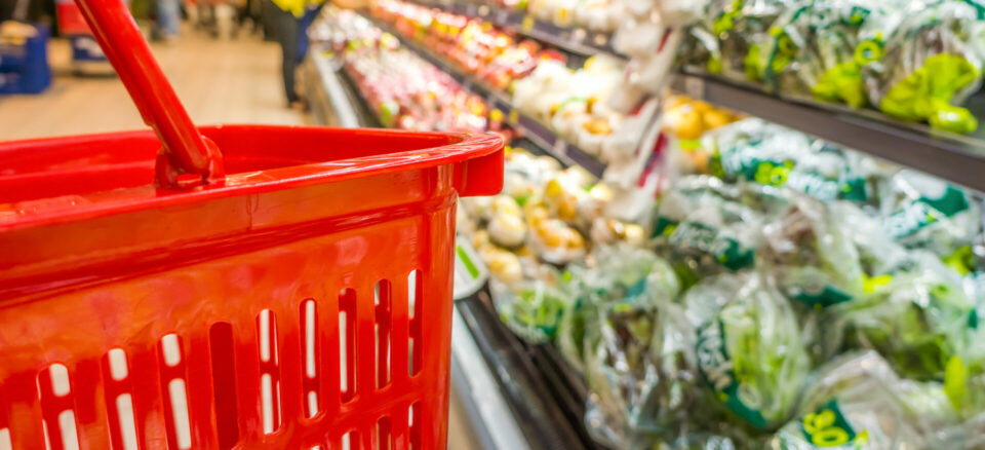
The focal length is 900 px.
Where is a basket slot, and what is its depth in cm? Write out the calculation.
Position in the image: (269, 371)
Endpoints: (266, 309), (272, 434)
Span in pixels = √((272 − 266)² + (434 − 309)²) = 125 px
True span ≈ 6.3 cm
Distance = focal length × true span / span in pixels = 900 × 6.3 / 125 = 45.4 cm
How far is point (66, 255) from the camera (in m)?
0.353
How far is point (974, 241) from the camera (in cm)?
67.3
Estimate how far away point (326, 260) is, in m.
0.402
